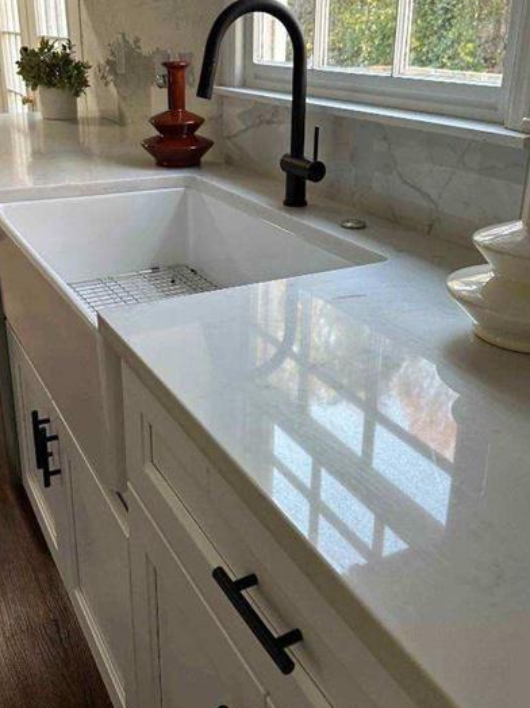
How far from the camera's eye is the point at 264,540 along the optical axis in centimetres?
65

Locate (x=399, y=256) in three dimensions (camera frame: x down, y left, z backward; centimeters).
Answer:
(-16, -23, -123)

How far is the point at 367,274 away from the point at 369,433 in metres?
0.49

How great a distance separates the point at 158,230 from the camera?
1856 mm

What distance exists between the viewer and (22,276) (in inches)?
58.0

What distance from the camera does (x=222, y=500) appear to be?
72 centimetres

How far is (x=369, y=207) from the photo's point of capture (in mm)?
1506

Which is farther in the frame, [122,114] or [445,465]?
[122,114]

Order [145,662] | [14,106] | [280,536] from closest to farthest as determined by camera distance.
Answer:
[280,536] < [145,662] < [14,106]

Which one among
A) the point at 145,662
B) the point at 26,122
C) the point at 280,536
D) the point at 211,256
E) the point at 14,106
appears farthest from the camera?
the point at 14,106

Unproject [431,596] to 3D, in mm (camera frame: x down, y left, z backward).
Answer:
(161, -112, -503)

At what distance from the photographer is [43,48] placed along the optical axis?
2.87 m

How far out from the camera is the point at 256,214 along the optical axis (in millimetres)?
1572

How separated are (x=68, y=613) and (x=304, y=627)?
4.23 feet

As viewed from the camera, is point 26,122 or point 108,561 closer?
point 108,561

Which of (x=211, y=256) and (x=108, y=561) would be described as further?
(x=211, y=256)

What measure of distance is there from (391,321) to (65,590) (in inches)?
47.9

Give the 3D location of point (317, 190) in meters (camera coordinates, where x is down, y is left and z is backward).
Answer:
(-0.38, -0.12, -1.66)

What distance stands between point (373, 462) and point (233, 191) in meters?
1.15

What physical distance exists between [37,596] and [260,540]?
1.33 metres

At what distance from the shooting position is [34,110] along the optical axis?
13.4ft

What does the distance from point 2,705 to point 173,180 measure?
124 cm

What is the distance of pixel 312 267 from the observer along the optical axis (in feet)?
4.50
